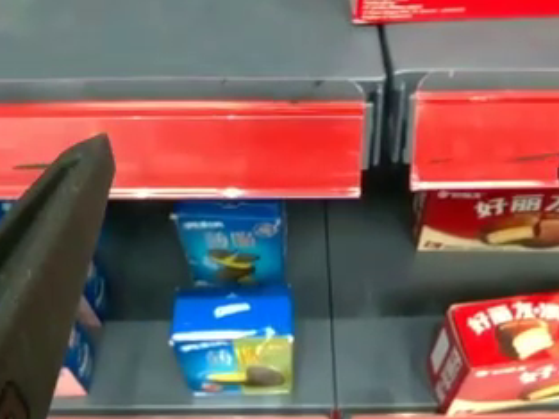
(1) Okay, pixel 343,52 versus pixel 404,352: which one's closer to the camera? Answer in a sentence.
Solution: Pixel 343,52 sits closer.
(2) Estimate how far from the lens pixel 345,213 is. Answer in a sentence.
Solution: That's 67.5 cm.
(3) What depth does the camera see pixel 315,157 at? Answer in a sentence.
Solution: I'd estimate 23.2 cm.
(4) Give me the range from the camera to pixel 522,107. Tell me briefly.
Solution: Somewhere near 21.8 cm.
(5) Pixel 256,380 — depth? Answer in a sentence.
Solution: I'd estimate 54.4 cm.
(6) How far away does pixel 141,113 sit from the point where this was shot? Tell me briefly.
Solution: 22.7 cm from the camera.
